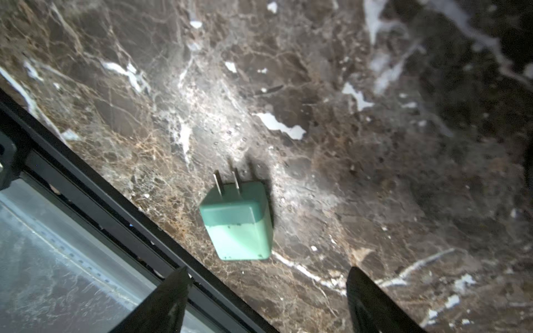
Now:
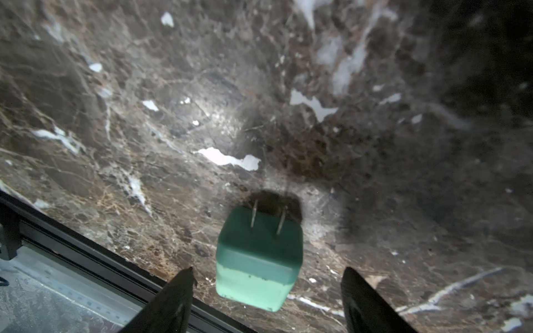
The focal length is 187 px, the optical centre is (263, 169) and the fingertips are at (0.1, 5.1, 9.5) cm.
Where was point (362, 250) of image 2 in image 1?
[361, 223]
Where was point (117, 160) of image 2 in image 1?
[177, 107]
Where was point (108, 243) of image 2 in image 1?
[127, 188]
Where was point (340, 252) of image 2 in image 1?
[344, 222]
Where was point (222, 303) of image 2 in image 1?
[222, 266]
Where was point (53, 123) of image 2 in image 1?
[129, 60]
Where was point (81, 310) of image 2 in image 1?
[60, 261]
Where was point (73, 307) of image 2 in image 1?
[49, 259]
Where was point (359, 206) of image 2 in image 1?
[369, 183]
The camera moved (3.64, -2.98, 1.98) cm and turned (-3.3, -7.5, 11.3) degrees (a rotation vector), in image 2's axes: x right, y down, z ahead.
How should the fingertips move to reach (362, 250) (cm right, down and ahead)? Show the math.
Match in image 1: (361, 223)
Lens distortion: small
With the camera's turn undone = (361, 223) rotated by (3.3, 7.5, -11.3) degrees = (402, 192)
Shift in y = 192 - 250 = -58 px
Pixels from centre = 192 - 169 = 23 px
Depth = (focal length × move down - pixels from centre × move ahead) / shift = (187 × (-2.98) - 23 × 1.98) / (-58) = (-557.26 - 45.54) / (-58) = -602.8 / (-58) = 10.4 cm
Right of the camera ≈ 5.5 cm
Down from the camera ≈ 4.3 cm
Offset = (right, down, depth) - fingertips = (5.5, 4.3, 10.4) - (0.1, 5.1, 9.5) = (5.4, -0.8, 0.9) cm
If I closed now, would that point be between the fingertips? no
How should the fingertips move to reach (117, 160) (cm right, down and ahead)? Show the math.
Match in image 1: (177, 107)
Lens distortion: small
With the camera's turn undone = (177, 107) rotated by (3.3, 7.5, -11.3) degrees = (193, 114)
Shift in x = 193 - 117 = 76 px
Pixels from centre = 193 - 263 = -70 px
Depth = (focal length × move right - pixels from centre × move ahead) / shift = (187 × 3.64 - (-70) × 1.98) / 76 = (680.68 - (-138.6)) / 76 = 819.28 / 76 = 10.8 cm
Right of the camera = (x - centre x) × depth / focal length = (117 - 263) × 10.8 / 187 = -8.4 cm
Down from the camera = (y - centre y) × depth / focal length = (160 - 169) × 10.8 / 187 = -0.5 cm
Offset = (right, down, depth) - fingertips = (-8.4, -0.5, 10.8) - (0.1, 5.1, 9.5) = (-8.5, -5.6, 1.3) cm
If I closed now, would that point be between the fingertips? no
